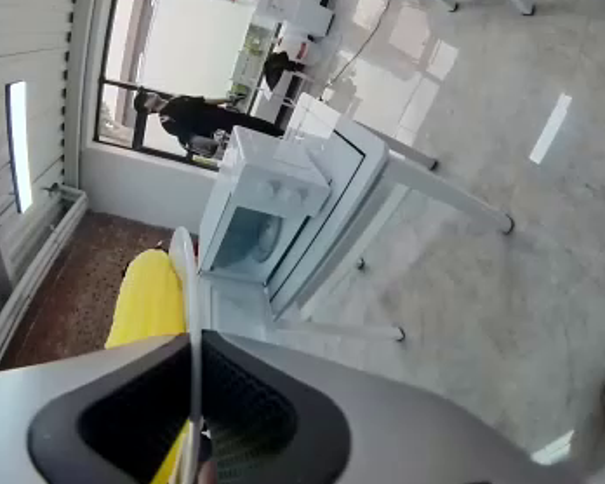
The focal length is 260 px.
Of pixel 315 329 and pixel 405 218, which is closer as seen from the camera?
pixel 315 329

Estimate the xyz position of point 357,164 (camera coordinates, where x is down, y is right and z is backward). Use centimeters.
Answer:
(-18.2, 13.8, -64.7)

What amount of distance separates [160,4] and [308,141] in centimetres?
323.4

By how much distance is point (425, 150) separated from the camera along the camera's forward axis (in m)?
1.420

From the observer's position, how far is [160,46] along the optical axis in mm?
2435

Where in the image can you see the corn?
(148, 295)

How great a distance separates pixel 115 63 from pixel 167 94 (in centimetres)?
86.4

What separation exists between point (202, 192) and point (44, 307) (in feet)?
8.799

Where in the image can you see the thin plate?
(192, 288)

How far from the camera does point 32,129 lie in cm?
159.7

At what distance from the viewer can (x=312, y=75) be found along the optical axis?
2641 millimetres

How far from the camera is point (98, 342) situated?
221.0 cm

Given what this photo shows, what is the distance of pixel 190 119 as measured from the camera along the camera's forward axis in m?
1.874

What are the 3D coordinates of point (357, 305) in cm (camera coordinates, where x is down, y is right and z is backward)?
(38.0, 33.7, -166.6)

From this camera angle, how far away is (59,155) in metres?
2.412

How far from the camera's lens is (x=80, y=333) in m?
2.137

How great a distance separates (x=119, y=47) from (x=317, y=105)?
334.4 cm

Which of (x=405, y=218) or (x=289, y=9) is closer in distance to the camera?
(x=405, y=218)
